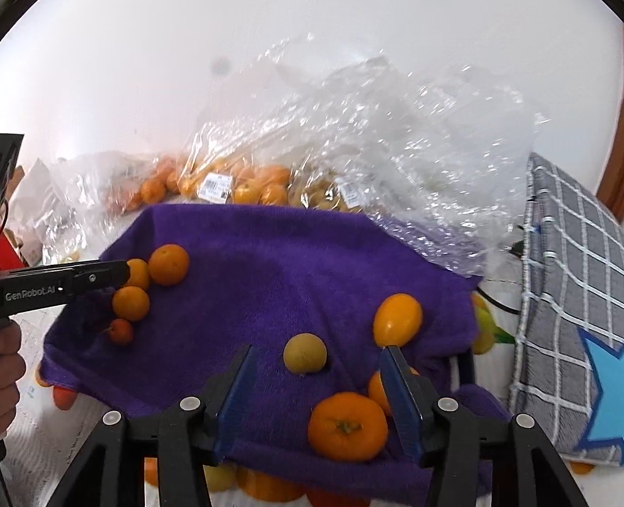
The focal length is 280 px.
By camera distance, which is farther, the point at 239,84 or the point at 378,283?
the point at 239,84

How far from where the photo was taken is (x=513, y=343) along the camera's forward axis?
6.93 inches

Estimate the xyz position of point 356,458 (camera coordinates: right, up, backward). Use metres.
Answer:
(0.021, -0.098, -0.104)

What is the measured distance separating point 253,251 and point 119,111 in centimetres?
43.8

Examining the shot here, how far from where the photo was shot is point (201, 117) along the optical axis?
0.338m

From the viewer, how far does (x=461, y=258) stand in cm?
19.5

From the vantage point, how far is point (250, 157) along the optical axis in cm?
33.5

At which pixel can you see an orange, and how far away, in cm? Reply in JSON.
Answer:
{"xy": [348, 426], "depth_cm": 11.2}

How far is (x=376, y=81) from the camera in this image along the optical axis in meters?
0.286

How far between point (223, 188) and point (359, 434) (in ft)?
1.001

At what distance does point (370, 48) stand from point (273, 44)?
13.0 centimetres

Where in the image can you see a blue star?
[591, 334]

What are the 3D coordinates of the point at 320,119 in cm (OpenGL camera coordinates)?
(0.9, 16.5, -31.0)

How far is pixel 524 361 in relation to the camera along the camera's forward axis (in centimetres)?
14.4

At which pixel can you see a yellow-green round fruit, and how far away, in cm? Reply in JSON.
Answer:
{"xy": [305, 353], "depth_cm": 16.2}

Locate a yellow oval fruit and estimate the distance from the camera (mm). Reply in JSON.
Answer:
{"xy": [397, 320], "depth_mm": 171}

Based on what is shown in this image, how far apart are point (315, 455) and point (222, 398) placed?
9.4cm

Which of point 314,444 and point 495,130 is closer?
point 314,444

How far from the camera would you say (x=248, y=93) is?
309 millimetres

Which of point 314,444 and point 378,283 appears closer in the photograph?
point 314,444

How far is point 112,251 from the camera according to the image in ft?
0.762
